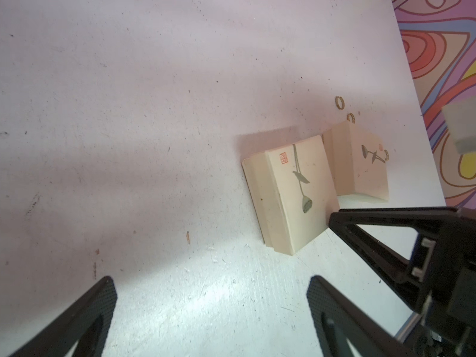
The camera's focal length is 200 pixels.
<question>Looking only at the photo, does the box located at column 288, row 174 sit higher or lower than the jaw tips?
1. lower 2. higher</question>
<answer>2.</answer>
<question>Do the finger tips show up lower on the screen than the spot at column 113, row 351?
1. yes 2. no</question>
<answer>2.</answer>
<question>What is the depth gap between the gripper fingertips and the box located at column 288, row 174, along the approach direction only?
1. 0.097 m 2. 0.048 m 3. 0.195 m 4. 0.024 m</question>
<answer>1.</answer>
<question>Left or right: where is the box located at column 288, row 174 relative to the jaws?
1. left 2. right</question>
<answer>2.</answer>
